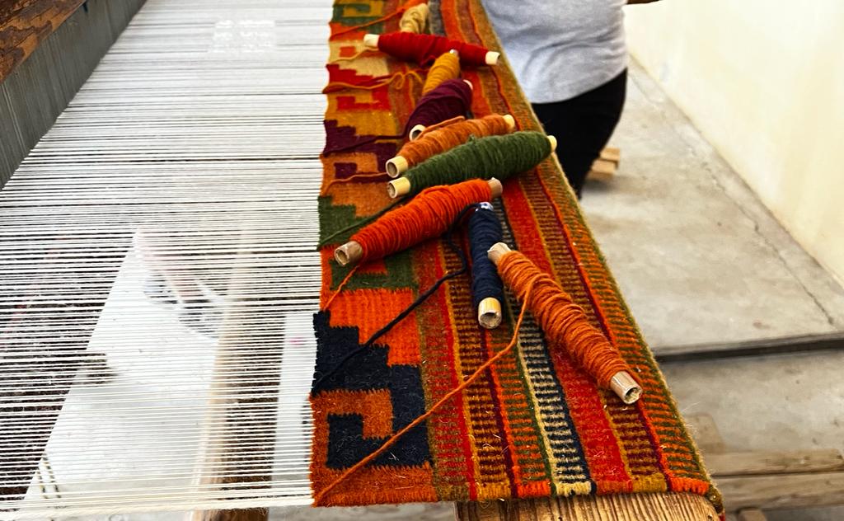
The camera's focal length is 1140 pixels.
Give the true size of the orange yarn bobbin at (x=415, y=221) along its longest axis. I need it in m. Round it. 0.17 metres
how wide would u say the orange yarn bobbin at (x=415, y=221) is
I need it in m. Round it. 0.04 metres
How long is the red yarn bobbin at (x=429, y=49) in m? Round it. 0.17 metres
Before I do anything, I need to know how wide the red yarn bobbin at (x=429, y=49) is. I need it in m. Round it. 0.04 metres
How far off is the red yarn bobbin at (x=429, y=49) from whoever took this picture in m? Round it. 1.47 metres
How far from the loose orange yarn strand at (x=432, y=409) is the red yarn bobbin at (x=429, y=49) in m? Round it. 0.67 metres
